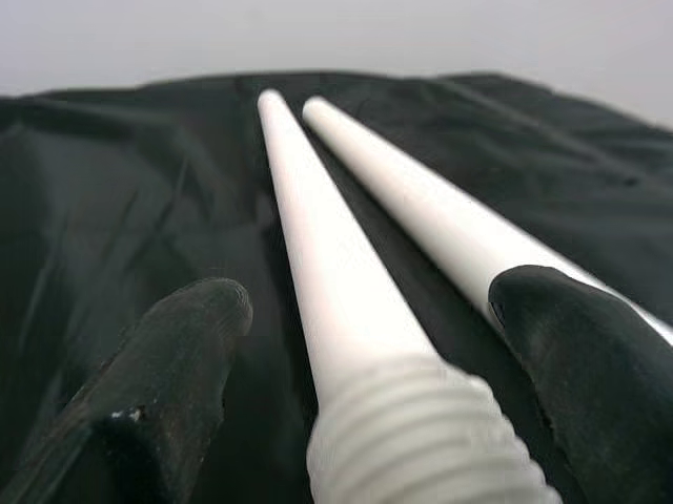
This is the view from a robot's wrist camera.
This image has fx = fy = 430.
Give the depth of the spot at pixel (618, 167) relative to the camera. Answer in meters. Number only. 0.259
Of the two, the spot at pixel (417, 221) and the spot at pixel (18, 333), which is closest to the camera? spot at pixel (18, 333)
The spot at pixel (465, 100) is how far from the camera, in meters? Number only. 0.379
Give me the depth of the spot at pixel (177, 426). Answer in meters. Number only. 0.061
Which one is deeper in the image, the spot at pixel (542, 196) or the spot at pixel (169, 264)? spot at pixel (542, 196)
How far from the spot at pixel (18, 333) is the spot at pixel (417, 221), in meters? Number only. 0.151
